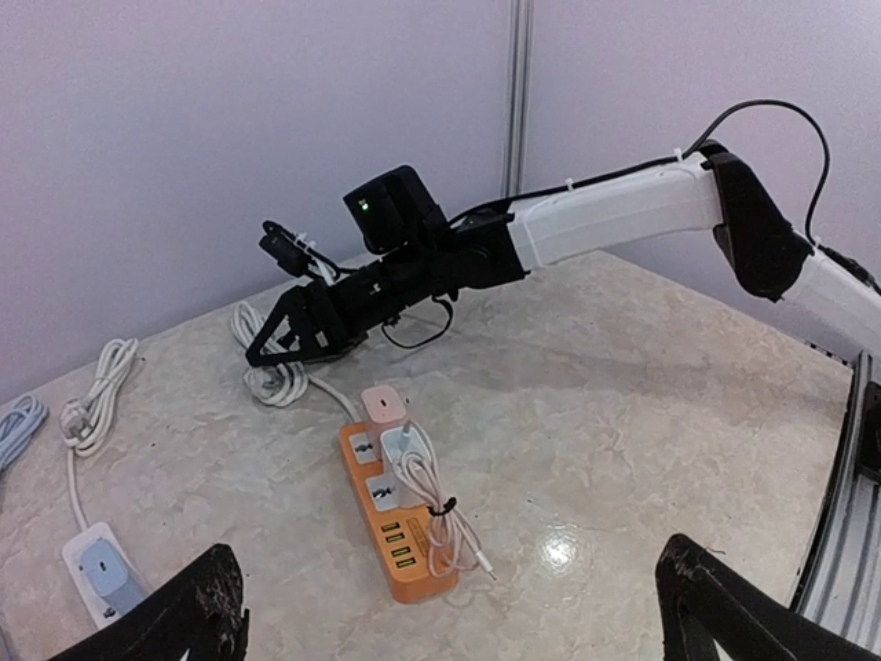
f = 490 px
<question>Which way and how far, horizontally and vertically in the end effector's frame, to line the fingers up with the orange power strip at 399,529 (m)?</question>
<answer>Aligning the claw with the orange power strip at 399,529 in the tool frame takes 0.030m to the left and 0.175m down.</answer>
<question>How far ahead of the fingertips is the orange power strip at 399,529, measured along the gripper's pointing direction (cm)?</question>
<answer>16.2cm in the pointing direction.</answer>
